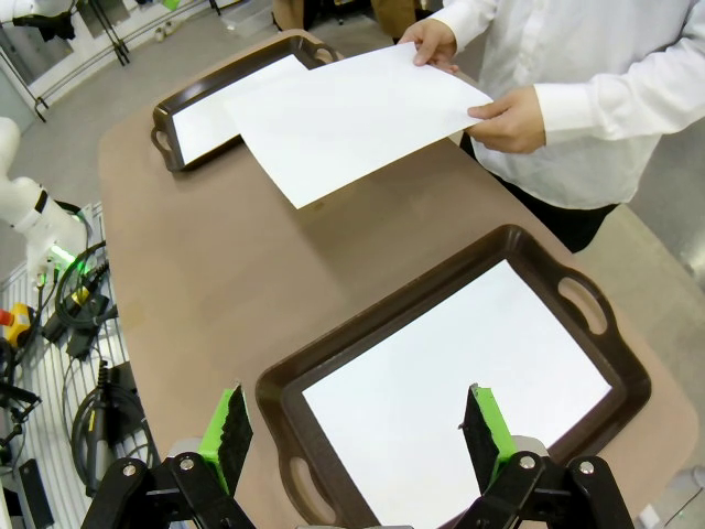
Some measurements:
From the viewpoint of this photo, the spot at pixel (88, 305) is 720 mm away.
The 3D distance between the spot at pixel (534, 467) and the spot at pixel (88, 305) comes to 885 mm.
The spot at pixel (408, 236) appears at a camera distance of 530 mm.
